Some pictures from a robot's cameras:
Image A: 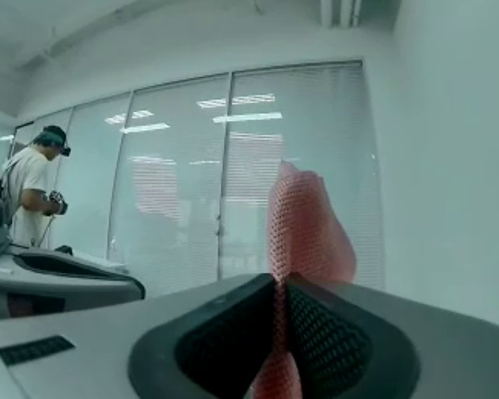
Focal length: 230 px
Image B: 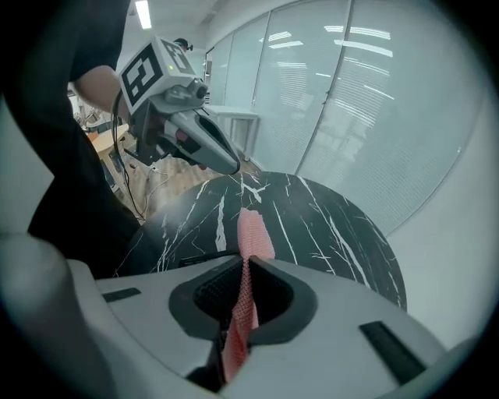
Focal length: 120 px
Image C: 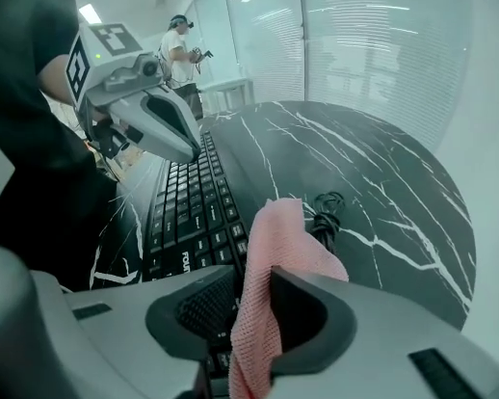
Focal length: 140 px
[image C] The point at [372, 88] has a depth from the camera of 0.61 meters.
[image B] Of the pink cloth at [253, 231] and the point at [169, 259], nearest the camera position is the pink cloth at [253, 231].
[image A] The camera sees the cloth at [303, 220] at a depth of 0.12 meters.
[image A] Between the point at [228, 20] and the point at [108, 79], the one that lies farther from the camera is the point at [108, 79].
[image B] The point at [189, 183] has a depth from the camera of 1.34 meters.
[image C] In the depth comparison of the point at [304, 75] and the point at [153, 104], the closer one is the point at [153, 104].
